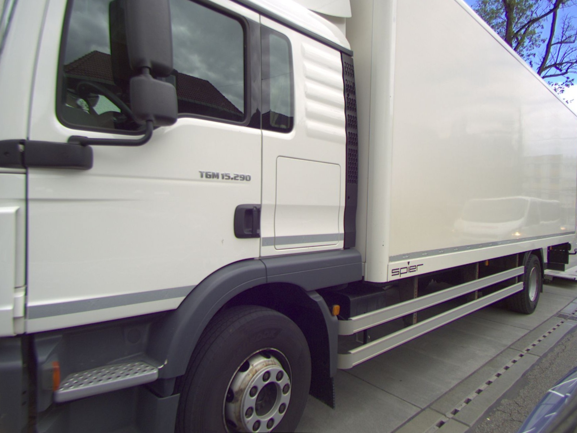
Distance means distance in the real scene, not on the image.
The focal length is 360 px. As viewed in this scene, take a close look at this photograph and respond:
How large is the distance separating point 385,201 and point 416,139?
64 centimetres

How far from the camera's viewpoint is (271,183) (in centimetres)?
207

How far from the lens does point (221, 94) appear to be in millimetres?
1605

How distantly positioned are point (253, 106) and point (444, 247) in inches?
86.1

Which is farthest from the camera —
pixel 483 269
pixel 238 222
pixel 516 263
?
pixel 483 269

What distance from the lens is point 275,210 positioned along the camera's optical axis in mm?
2173

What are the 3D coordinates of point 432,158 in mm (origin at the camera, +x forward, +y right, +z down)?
(3150, 1240, -479)

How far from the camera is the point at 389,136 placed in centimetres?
270

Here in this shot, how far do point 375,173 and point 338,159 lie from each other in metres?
0.34

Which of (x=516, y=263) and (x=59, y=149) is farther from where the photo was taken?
(x=516, y=263)

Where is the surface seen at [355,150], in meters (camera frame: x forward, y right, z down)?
(2.70, 0.50, -0.48)

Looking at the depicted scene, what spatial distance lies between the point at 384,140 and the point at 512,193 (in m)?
2.85

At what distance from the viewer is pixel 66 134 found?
1343 millimetres

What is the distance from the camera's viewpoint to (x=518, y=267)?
4.94 m

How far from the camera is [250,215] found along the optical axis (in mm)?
1963

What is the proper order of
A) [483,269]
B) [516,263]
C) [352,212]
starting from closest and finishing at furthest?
1. [352,212]
2. [516,263]
3. [483,269]

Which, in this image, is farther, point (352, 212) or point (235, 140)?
point (352, 212)

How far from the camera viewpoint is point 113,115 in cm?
153

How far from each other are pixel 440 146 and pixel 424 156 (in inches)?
10.6

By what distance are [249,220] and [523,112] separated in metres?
4.51

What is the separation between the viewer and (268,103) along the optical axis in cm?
205

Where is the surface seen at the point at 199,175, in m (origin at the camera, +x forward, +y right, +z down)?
(1.71, -0.43, -0.19)

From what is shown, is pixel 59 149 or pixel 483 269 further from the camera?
pixel 483 269
